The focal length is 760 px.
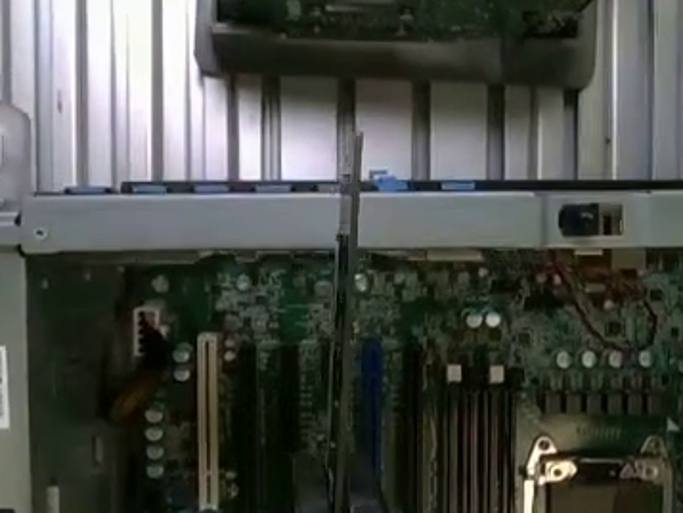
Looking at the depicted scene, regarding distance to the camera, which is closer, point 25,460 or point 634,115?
point 25,460

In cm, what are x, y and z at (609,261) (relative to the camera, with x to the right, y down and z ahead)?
(12.6, 0.2, 36.7)

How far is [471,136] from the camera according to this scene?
406 mm

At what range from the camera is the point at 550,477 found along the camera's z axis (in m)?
0.387

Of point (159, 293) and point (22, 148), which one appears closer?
point (22, 148)

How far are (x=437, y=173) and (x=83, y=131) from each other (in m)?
0.187

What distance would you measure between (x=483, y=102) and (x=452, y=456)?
0.604ft

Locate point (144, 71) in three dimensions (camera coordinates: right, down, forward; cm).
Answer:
(-10.4, -9.7, 38.9)

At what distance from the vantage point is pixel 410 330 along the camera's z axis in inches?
15.16

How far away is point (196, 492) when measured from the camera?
0.370m

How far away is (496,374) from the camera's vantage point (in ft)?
1.213

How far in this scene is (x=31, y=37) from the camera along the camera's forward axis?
38.3 cm

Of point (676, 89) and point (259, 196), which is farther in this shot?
point (676, 89)

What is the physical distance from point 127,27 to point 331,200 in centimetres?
21.9

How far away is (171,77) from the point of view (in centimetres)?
39.0

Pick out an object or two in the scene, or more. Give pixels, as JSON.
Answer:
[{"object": "ram", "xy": [345, 278]}]

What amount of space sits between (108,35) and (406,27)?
0.155 meters

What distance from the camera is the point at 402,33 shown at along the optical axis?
14.49 inches
